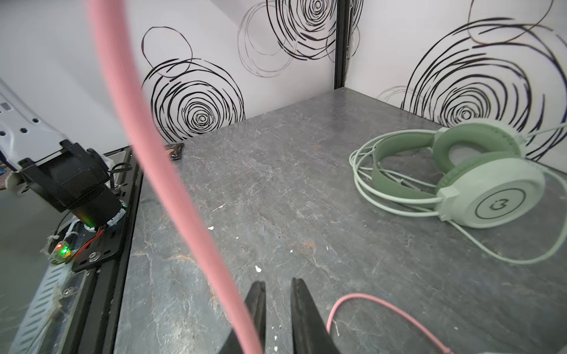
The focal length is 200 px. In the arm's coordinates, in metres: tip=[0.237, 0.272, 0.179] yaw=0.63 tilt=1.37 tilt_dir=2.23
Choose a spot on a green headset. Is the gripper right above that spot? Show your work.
Green headset: pixel (491, 186)
Going straight down, the gripper lands: below the image
Offset right in the image: about 0.241 m
Offset up in the image: about 0.127 m
Image right, in the arm's axes = (cos(yaw), sin(yaw)) = (cos(0.63), sin(0.63)) = (0.808, 0.589)
Image up, in the arm's axes = (-sin(yaw), cos(yaw)) = (-0.589, 0.808)
Move = offset right * image right + offset up * image up = 0.241 * (0.808, 0.589) + 0.127 * (-0.589, 0.808) = (0.120, 0.245) m
Goal = tip + move = (0.237, 0.272) + (0.120, 0.245) = (0.357, 0.517) m
Length of the move = sqrt(0.120^2 + 0.245^2) = 0.273 m
Lined up (within 0.02 m)? 0.273 >= 0.02, so no
